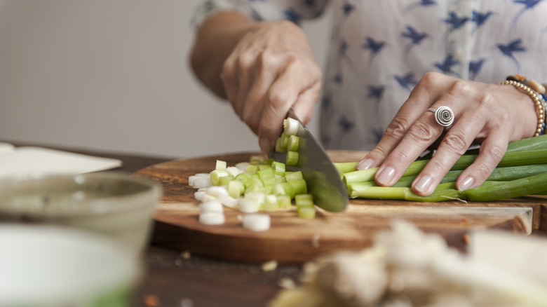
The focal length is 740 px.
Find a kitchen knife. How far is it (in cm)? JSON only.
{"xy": [316, 170], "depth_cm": 68.9}
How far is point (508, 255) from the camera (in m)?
0.460
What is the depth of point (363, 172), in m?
0.726
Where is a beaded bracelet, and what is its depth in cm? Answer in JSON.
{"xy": [534, 94], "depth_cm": 78.3}
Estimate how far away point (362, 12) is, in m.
1.006
